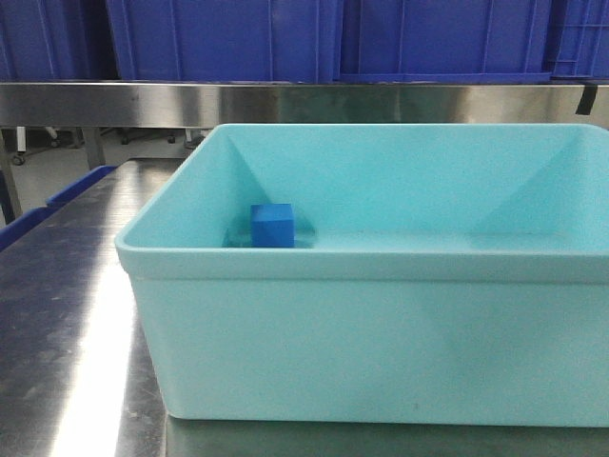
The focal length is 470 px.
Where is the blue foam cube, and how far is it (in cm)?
(273, 225), 37.6 cm
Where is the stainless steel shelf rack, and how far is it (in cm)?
(127, 106), 63.4 cm
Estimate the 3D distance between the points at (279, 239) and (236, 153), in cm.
9.1
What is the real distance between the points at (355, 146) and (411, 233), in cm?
9.6
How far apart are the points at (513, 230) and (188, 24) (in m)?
0.53
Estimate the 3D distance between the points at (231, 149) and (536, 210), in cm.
27.9
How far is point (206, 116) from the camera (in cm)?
63.5
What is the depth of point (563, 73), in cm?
78.3
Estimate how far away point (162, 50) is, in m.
0.69
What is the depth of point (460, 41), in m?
0.77
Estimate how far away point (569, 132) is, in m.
0.40
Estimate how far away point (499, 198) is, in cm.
42.0
